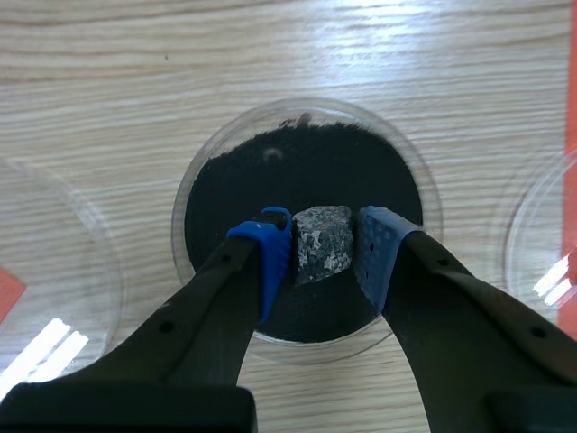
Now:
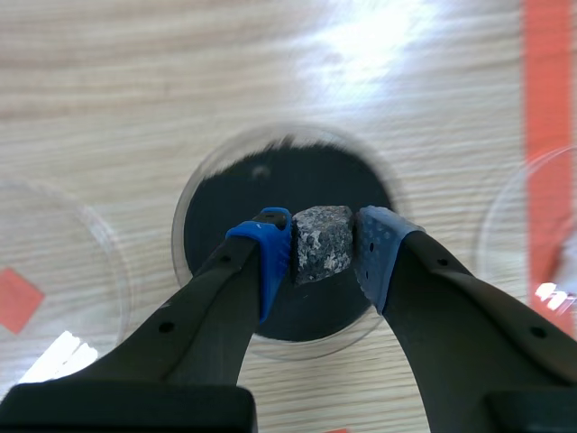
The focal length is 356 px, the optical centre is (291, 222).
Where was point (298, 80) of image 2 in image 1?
[318, 50]
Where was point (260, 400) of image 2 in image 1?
[264, 404]
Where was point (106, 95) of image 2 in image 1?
[97, 60]
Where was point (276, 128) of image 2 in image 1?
[291, 105]
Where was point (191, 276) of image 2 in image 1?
[192, 270]
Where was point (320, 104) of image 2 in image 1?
[341, 78]
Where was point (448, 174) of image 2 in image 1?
[479, 163]
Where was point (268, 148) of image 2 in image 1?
[282, 127]
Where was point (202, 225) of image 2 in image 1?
[205, 212]
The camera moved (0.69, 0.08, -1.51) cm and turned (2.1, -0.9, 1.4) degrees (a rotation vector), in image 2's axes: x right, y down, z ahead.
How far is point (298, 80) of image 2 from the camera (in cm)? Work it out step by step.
Match in image 1: (318, 50)
Lens distortion: small
With the camera's turn undone = (318, 50) rotated by (-2.1, 0.9, -1.4) degrees = (319, 65)
Parallax in x = 319 - 298 = 21 px
Pixels from centre = 319 - 291 = 28 px
Depth = (focal length * move right - pixels from centre * move ahead) / parallax = (356 * 0.69 - 28 * (-1.51)) / 21 = (245.64 - (-42.28)) / 21 = 287.92 / 21 = 13.7 cm
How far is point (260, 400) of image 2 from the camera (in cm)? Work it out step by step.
Match in image 1: (264, 404)
Lens distortion: small
With the camera's turn undone = (264, 404) rotated by (-2.1, 0.9, -1.4) degrees = (274, 421)
Parallax in y = 421 - 400 = 21 px
Pixels from centre = 421 - 222 = 199 px
Depth = (focal length * move down - pixels from centre * move ahead) / parallax = (356 * 0.08 - 199 * (-1.51)) / 21 = (28.48 - (-300.49)) / 21 = 328.97 / 21 = 15.7 cm
